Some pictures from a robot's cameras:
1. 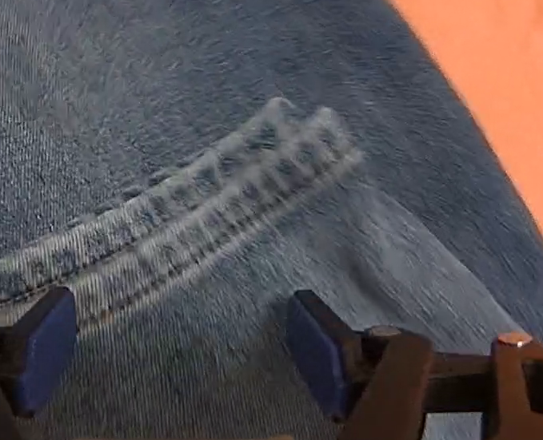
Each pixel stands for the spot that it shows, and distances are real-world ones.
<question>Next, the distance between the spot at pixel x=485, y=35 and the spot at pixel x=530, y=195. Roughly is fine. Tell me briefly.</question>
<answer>About 9cm, straight-line.</answer>
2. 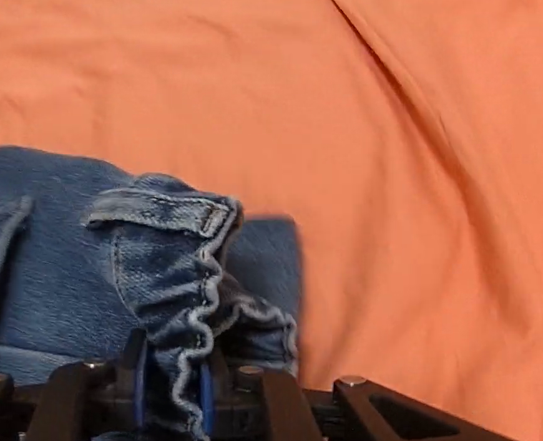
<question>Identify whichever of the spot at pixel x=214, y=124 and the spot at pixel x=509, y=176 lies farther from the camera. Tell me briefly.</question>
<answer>That would be the spot at pixel x=214, y=124.</answer>
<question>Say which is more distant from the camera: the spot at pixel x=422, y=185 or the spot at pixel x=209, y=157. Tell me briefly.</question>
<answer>Farther: the spot at pixel x=209, y=157</answer>
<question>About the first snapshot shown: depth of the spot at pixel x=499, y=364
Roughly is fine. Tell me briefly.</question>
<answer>Somewhere near 9cm.</answer>
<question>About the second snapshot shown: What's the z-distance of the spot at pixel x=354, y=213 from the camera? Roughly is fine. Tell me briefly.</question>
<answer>It's 27cm away.</answer>
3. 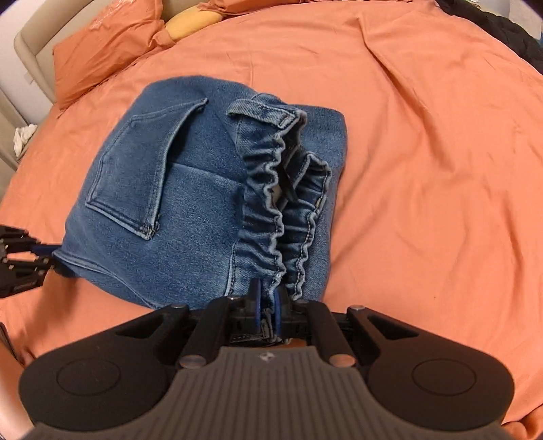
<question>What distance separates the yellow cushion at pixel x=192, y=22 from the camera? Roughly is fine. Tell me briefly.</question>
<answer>The depth is 61cm.</answer>
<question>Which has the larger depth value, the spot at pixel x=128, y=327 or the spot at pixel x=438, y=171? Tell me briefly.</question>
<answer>The spot at pixel x=438, y=171 is the farther one.</answer>
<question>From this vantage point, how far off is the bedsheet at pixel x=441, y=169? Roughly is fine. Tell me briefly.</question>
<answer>21cm from the camera.</answer>
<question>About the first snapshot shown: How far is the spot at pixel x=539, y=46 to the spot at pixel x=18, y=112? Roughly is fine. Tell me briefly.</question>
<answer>The distance is about 26cm.</answer>
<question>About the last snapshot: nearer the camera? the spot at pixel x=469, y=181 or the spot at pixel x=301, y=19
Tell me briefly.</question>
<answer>Going with the spot at pixel x=469, y=181.</answer>
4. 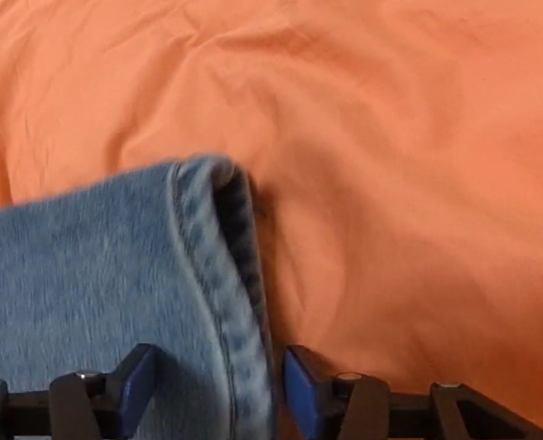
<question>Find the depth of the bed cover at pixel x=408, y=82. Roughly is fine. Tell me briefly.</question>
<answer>The bed cover at pixel x=408, y=82 sits about 17cm away.</answer>
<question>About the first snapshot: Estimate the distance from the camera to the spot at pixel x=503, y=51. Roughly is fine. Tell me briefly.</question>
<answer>Its depth is about 28cm.</answer>
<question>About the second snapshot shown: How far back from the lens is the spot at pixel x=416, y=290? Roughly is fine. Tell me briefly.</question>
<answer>Approximately 23cm.</answer>
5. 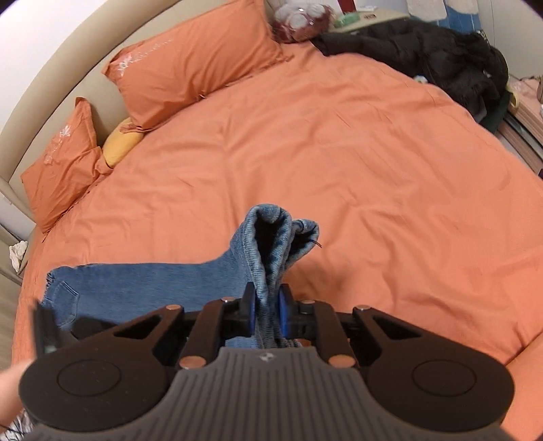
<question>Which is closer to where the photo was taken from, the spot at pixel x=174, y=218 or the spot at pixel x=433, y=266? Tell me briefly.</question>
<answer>The spot at pixel x=433, y=266, it seems.</answer>
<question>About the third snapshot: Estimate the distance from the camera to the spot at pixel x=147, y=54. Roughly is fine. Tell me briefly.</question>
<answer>Estimated at 66cm.</answer>
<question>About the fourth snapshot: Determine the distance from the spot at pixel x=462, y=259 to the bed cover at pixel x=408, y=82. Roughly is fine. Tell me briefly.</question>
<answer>roughly 8cm</answer>
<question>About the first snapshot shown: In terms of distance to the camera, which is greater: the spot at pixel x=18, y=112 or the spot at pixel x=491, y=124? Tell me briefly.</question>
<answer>That would be the spot at pixel x=491, y=124.</answer>
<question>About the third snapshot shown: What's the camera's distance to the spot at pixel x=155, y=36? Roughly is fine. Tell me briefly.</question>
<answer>Looks like 63cm.</answer>
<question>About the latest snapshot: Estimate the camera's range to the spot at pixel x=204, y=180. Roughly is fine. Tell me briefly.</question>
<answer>It's about 53cm away.</answer>
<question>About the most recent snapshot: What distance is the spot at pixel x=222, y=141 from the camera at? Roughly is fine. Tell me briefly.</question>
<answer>Roughly 57cm from the viewpoint.</answer>
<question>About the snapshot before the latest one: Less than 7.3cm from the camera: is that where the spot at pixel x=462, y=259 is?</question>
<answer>No</answer>
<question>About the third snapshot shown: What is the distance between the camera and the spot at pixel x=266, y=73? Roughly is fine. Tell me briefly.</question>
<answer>I'd estimate 37cm.</answer>
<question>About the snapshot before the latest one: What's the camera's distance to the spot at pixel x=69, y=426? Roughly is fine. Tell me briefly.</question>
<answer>Maybe 7cm.</answer>
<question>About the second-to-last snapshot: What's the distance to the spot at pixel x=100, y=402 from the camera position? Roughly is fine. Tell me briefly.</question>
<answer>It's about 9cm away.</answer>
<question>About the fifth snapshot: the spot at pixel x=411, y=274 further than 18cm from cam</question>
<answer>Yes</answer>
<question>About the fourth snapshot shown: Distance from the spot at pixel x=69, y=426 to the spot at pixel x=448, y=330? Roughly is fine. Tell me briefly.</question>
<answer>My estimate is 12cm.</answer>
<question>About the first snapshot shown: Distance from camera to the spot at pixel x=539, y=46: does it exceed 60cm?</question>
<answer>No</answer>
